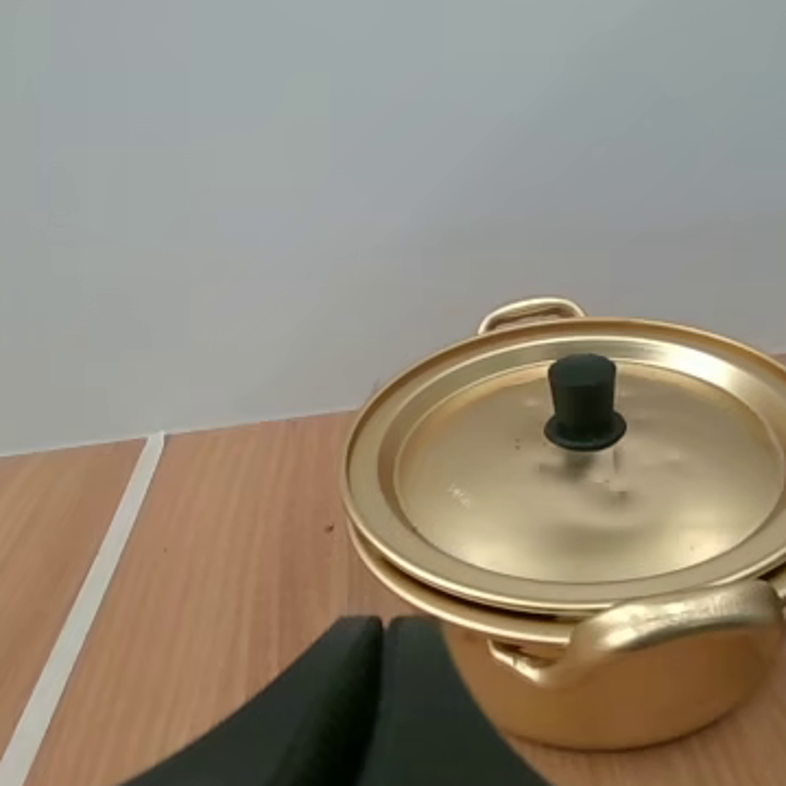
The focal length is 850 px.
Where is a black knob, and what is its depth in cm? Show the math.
Pixel: (584, 424)
Edge pixels: (585, 354), (585, 450)
Size in the image = 450 - 354 = 96 px
Real size: about 3.2 cm
Distance from the camera = focal length * real size / size in the image = 850 * 3.2 / 96 = 28.3 cm
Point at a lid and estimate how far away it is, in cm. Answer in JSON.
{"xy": [568, 466], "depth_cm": 27.6}
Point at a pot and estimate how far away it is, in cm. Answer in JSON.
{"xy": [612, 555], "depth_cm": 24.3}
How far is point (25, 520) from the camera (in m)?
0.424
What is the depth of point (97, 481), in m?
0.453
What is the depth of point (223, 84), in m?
0.400
